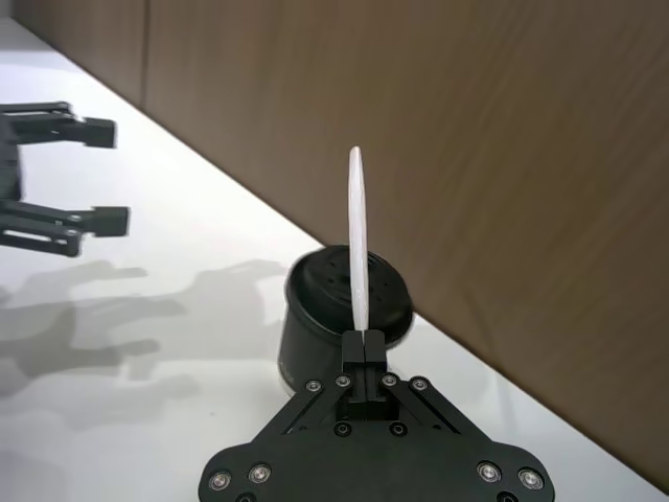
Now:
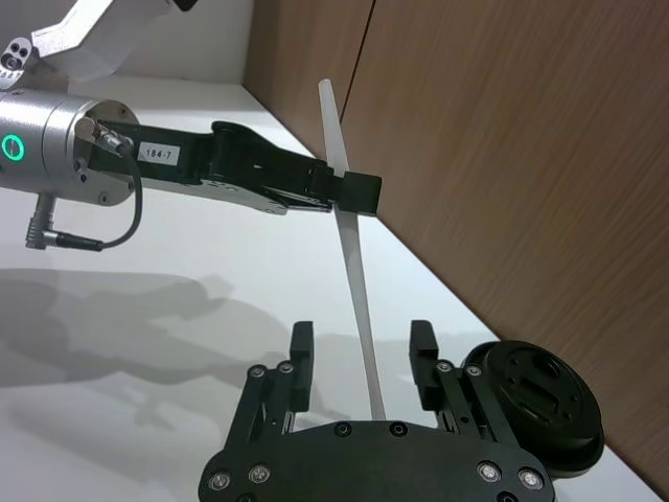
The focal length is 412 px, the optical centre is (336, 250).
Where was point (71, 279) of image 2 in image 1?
out of view
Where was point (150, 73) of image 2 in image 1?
out of view
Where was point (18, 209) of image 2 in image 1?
out of view
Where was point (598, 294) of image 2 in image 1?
[403, 192]
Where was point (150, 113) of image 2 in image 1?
out of view
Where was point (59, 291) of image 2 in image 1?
out of view
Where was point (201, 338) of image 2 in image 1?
out of view
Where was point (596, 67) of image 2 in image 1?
out of view
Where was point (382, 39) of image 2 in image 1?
out of view
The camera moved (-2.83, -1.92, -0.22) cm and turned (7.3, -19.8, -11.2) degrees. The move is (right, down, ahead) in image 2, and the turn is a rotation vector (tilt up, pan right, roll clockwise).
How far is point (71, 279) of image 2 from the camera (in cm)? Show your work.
In image 1: out of view, so can't triangulate
Depth by eye ≈ 34.6 cm
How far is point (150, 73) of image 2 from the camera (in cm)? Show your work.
In image 1: out of view, so can't triangulate
Depth by eye ≈ 77.7 cm
